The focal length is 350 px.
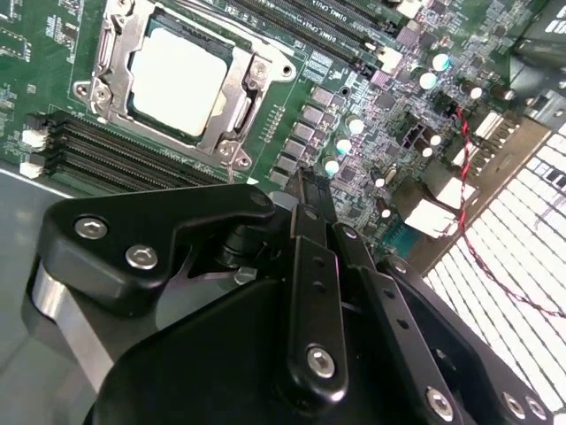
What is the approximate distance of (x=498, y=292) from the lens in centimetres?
15.0

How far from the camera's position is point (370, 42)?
16.5 cm

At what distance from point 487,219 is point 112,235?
0.17m

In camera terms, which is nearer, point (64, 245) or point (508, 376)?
point (64, 245)

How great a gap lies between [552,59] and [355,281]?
0.14 metres

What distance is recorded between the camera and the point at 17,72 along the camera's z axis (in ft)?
0.60

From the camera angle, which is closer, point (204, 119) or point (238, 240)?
point (238, 240)

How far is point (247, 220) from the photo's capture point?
0.352 ft

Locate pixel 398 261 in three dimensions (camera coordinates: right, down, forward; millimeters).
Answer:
(42, 19, 125)

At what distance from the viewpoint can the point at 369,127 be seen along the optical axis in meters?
0.19

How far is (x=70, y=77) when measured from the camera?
0.18 meters

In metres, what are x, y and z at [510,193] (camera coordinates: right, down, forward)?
(0.108, -0.008, 0.164)

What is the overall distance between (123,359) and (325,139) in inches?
6.32

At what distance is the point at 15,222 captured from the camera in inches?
7.18

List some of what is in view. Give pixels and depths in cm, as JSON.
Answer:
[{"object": "cpu cover", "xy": [257, 79], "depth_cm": 17.6}]

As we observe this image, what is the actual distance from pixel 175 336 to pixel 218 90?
141mm

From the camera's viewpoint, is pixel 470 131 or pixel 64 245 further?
pixel 470 131

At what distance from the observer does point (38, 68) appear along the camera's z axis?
18.1 cm
